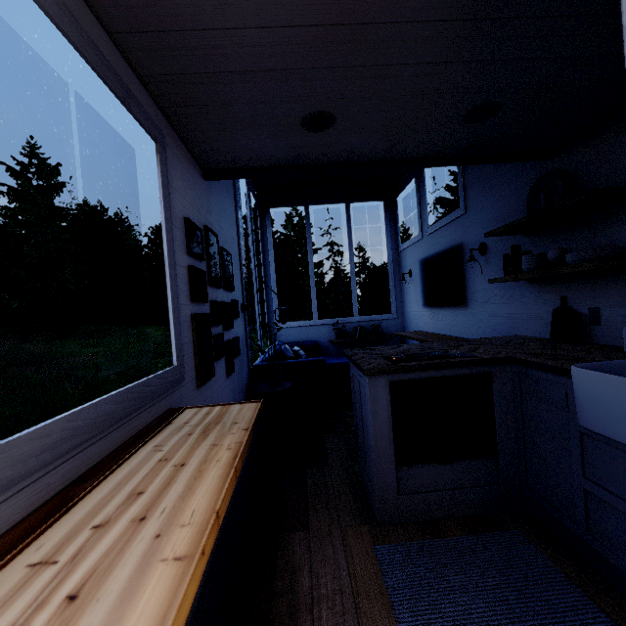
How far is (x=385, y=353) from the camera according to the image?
102 inches

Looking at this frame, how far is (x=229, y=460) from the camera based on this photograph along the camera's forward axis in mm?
930

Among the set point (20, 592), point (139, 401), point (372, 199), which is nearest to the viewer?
point (20, 592)

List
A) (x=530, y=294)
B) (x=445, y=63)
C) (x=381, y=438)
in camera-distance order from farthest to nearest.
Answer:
(x=530, y=294)
(x=381, y=438)
(x=445, y=63)

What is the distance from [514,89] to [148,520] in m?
2.47

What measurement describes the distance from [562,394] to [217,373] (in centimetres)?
220

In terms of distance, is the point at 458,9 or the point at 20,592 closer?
the point at 20,592

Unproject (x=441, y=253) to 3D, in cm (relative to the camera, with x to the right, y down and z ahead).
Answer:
(187, -86, 456)

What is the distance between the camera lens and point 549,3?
4.03ft

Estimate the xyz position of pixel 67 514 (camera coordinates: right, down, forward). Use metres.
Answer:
(-0.56, 0.46, 0.72)

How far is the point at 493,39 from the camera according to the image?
138 centimetres

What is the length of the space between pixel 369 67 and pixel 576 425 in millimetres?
2082

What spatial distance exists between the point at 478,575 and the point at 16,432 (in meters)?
11.0

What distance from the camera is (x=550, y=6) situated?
4.08 ft

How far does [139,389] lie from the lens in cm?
120

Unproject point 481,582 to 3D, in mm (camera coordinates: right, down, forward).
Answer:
(862, 1376, 1599)

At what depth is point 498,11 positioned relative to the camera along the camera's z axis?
125 centimetres

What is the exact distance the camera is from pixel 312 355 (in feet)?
20.2

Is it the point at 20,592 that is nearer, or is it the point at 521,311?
the point at 20,592

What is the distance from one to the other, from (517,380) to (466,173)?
2772mm

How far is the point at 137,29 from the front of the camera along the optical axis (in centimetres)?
120

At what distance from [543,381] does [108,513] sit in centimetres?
216

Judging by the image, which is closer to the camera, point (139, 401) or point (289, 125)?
point (139, 401)
